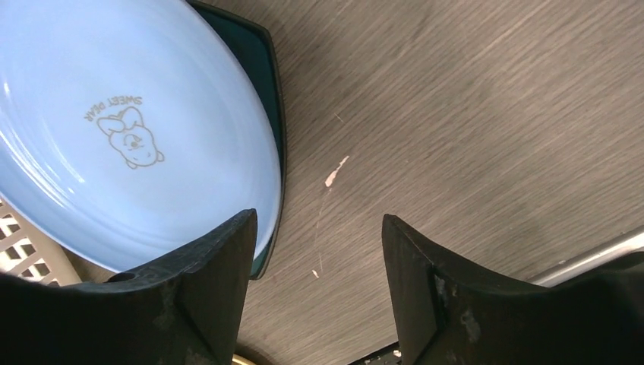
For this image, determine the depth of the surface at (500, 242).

22.6 centimetres

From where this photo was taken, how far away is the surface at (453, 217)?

22.3 centimetres

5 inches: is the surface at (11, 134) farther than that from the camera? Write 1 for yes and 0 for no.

1

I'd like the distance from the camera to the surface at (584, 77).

17.6 centimetres

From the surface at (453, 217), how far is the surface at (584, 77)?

10.7 centimetres

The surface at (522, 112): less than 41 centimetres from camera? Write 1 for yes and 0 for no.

1

